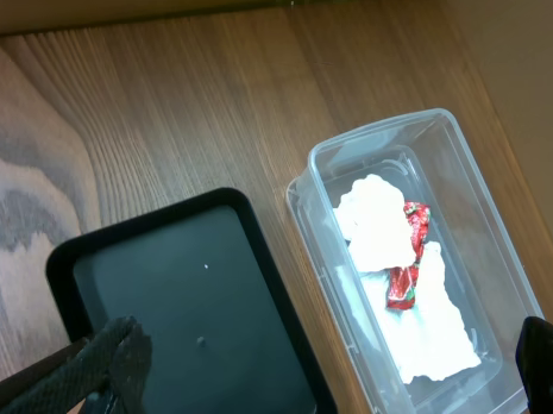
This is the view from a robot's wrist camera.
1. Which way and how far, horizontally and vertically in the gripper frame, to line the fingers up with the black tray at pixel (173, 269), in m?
Left: 0.164 m and down: 0.165 m
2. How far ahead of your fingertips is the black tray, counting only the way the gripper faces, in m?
0.252 m
